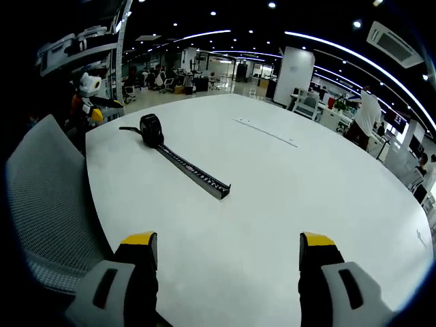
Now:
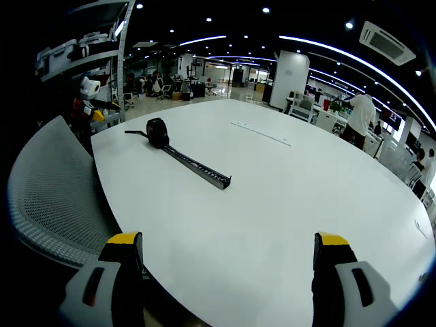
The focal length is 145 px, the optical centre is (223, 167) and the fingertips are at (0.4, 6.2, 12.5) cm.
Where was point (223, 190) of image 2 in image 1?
[220, 200]
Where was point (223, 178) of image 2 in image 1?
[222, 186]
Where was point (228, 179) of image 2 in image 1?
[227, 188]
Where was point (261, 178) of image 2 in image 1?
[264, 184]
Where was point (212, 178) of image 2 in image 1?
[209, 186]
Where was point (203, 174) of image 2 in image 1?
[199, 180]
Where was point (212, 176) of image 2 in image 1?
[209, 183]
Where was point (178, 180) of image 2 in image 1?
[170, 187]
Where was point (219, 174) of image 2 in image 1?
[216, 180]
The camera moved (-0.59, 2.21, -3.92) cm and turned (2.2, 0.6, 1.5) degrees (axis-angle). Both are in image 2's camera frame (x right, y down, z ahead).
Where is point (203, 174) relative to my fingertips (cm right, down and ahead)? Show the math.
Same point in image 1: (199, 180)
Lens distortion: too large to triangulate
Depth by eye ≈ 32.9 cm
Right of the camera = (x - centre x) * depth / focal length = (203 - 223) * 32.9 / 145 = -4.5 cm
Down from the camera = (y - centre y) * depth / focal length = (174 - 167) * 32.9 / 145 = 1.6 cm
From the fingertips = (right, down, depth) - fingertips = (-4.5, 1.6, 32.9) - (0.4, 6.2, 12.5) = (-4.9, -4.6, 20.4) cm
Between the fingers? no
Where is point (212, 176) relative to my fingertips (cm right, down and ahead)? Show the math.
Same point in image 1: (209, 183)
Lens distortion: small
Corrected for the turn = (209, 183) rotated by (-2.2, -0.6, -1.5) degrees = (208, 189)
Parallax in y = 189 - 176 = 13 px
Pixels from centre = 189 - 167 = 22 px
Depth = (focal length * move down - pixels from centre * move ahead) / parallax = (145 * 2.21 - 22 * (-3.92)) / 13 = (320.45 - (-86.24)) / 13 = 406.69 / 13 = 31.3 cm
Right of the camera = (x - centre x) * depth / focal length = (212 - 223) * 31.3 / 145 = -2.4 cm
Down from the camera = (y - centre y) * depth / focal length = (176 - 167) * 31.3 / 145 = 1.9 cm
From the fingertips = (right, down, depth) - fingertips = (-2.4, 1.9, 31.3) - (0.4, 6.2, 12.5) = (-2.8, -4.3, 18.8) cm
Between the fingers? no
